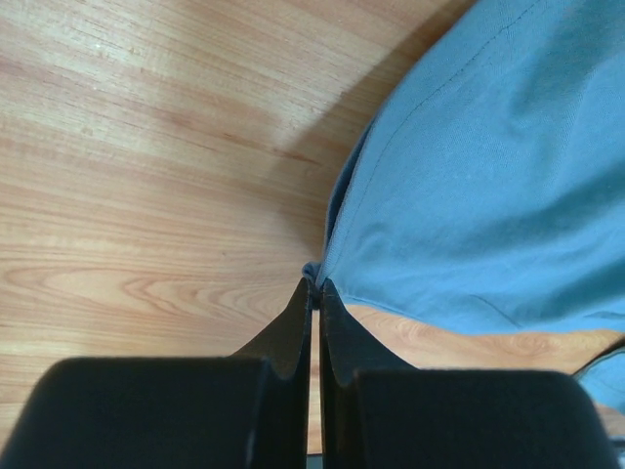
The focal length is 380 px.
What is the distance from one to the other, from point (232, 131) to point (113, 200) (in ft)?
0.174

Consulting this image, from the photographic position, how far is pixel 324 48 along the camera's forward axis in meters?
0.131

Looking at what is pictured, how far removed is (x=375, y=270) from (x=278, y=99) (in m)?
0.099

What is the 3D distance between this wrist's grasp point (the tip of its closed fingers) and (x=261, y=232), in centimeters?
4.0

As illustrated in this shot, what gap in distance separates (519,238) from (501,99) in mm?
83

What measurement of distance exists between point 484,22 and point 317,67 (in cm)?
6.3

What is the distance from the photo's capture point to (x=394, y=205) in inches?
7.04

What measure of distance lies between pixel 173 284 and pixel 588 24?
0.204 m

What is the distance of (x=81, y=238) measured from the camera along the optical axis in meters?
0.150

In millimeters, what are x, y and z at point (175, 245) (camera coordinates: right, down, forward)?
(-62, 4, 164)

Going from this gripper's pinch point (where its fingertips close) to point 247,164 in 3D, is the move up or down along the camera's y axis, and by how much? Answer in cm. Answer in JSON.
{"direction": "up", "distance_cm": 4.9}

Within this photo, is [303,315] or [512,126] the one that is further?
[512,126]

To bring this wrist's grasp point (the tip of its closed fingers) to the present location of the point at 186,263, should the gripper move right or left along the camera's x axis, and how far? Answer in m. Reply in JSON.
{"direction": "left", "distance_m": 0.059}

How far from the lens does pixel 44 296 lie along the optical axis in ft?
0.532

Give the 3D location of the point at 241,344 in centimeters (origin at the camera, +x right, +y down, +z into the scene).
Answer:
(-4.4, 6.0, 21.4)

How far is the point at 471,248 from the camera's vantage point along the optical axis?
0.664 ft

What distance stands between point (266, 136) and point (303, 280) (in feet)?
0.186

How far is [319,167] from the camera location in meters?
0.158

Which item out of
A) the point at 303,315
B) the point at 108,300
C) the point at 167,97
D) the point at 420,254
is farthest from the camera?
the point at 420,254

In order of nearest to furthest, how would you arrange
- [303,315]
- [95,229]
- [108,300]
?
1. [303,315]
2. [95,229]
3. [108,300]

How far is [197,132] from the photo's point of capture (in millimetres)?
137

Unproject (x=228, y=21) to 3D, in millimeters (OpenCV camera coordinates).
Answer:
(-29, -68, 119)

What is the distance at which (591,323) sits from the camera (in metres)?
0.297

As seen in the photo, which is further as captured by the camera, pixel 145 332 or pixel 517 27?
pixel 145 332

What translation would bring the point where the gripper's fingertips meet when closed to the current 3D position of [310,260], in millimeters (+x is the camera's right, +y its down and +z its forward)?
(-3, -9, 39)

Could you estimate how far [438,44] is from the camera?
5.40 inches

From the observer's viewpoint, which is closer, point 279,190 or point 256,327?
point 279,190
